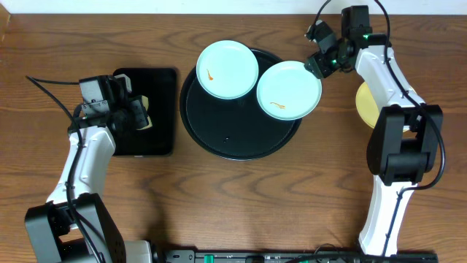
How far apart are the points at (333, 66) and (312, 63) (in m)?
0.057
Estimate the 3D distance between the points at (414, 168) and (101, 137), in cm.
52.7
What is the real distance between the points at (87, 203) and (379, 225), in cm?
51.2
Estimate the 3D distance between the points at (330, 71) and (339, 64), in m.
0.047
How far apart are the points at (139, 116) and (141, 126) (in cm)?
2.4
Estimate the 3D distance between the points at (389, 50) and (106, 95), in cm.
56.7
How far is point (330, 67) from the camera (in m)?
0.845
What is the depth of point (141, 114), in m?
0.771
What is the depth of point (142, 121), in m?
0.774
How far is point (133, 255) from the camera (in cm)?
60.9
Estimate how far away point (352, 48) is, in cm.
68.9
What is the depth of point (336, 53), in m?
0.798
